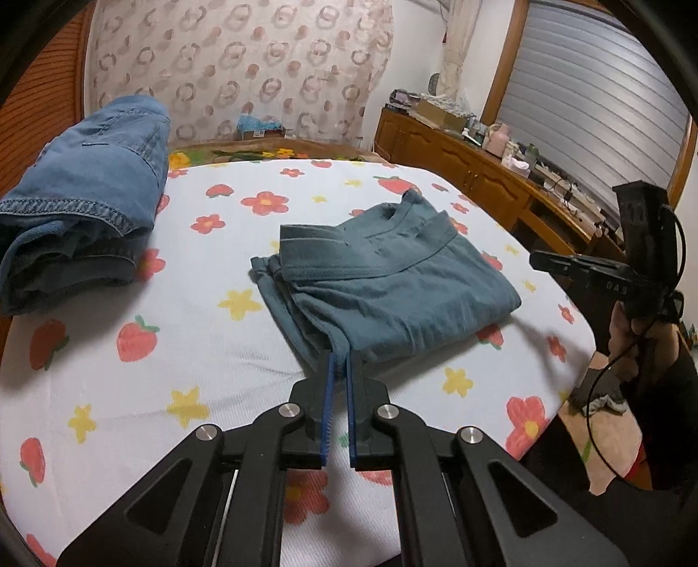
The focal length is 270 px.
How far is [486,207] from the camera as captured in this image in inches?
51.59

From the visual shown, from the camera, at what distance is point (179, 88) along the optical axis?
1181 mm

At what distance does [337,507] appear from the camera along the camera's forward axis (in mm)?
104

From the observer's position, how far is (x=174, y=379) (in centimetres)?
13.0

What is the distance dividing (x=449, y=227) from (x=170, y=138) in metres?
2.078

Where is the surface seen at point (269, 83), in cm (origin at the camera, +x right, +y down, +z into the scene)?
(-52.5, -148.9, 144.6)

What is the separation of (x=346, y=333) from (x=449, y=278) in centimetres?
11.0

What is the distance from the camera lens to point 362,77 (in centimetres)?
159.1

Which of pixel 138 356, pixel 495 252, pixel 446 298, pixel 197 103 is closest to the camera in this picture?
pixel 138 356

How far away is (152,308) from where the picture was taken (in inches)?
6.23

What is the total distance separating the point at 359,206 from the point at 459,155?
1.466 meters

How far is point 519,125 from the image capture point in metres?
1.307

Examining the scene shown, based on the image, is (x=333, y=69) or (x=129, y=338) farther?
(x=333, y=69)

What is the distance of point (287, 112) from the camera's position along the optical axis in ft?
5.429

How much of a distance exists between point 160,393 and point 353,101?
2.239 metres

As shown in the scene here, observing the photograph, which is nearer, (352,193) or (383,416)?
(383,416)

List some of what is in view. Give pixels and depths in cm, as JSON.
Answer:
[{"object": "flowered bed sheet", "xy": [196, 349], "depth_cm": 14.8}, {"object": "cluttered wooden dresser", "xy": [480, 183], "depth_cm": 131.0}]

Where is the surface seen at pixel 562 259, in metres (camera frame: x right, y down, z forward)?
(0.204, -0.030, 0.187)
